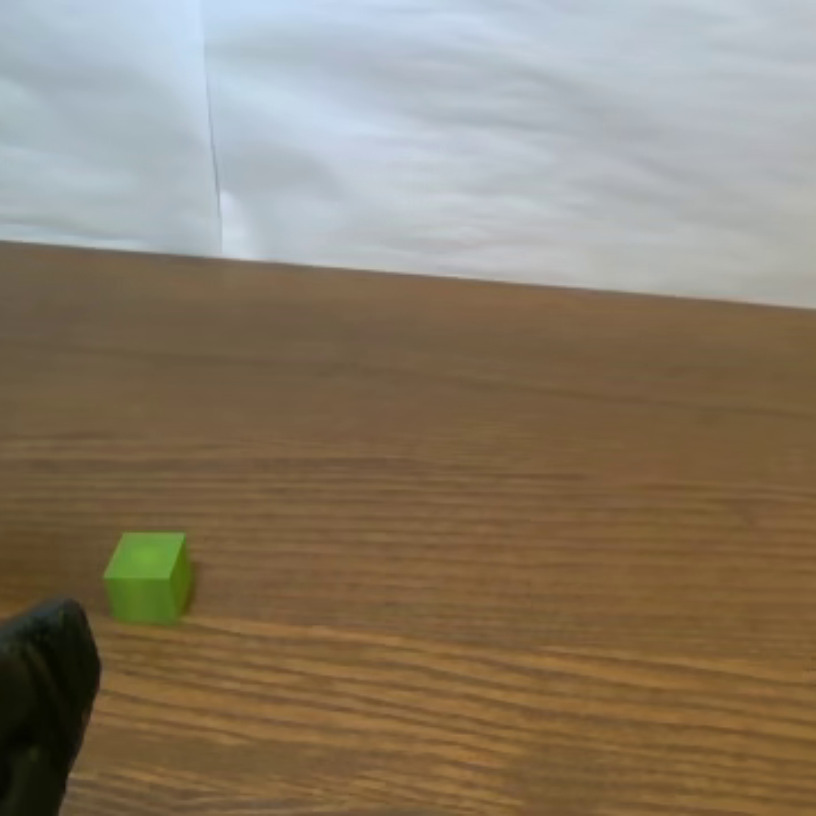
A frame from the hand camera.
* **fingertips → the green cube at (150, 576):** 0.24 m.
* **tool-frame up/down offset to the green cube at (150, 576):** 0.13 m down.
